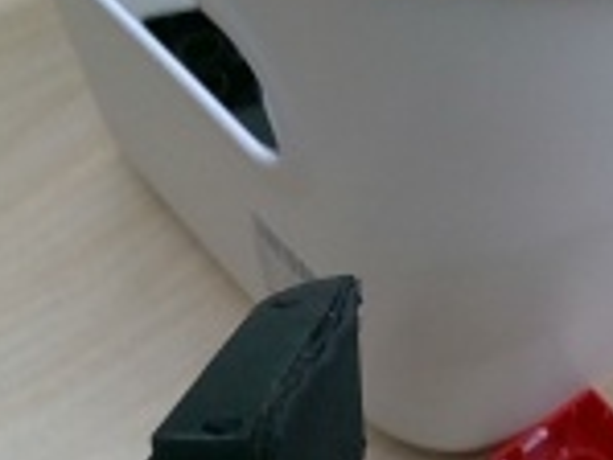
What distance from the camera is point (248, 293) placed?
0.767 ft

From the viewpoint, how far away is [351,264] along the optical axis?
160 mm

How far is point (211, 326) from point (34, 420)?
47 mm

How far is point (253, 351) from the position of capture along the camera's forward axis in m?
0.08

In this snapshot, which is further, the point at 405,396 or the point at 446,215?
the point at 405,396

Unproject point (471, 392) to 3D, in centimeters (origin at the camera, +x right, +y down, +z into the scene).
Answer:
(3.3, 3.3, 18.0)

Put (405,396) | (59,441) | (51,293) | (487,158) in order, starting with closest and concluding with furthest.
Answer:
(487,158) < (405,396) < (59,441) < (51,293)

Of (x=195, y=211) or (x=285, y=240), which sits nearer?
(x=285, y=240)

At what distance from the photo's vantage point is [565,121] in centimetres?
11.4

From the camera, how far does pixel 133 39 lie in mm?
189

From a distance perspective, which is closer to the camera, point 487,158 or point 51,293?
point 487,158

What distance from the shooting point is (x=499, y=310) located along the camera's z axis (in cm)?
15.4

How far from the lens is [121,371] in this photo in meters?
0.24

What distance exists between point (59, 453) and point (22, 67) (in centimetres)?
13.9

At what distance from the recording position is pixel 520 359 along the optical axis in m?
0.17

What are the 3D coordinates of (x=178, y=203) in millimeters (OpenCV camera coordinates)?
(-31, -6, 243)

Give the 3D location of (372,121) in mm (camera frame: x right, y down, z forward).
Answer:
(9, -15, 124)

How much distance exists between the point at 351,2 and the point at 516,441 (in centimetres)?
12.1

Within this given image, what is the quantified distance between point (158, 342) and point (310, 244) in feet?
0.30

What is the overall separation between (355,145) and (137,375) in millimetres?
129

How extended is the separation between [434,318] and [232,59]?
0.13 m

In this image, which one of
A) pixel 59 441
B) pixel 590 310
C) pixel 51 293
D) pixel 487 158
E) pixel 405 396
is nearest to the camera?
pixel 487 158

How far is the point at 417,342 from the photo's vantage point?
16.8 centimetres
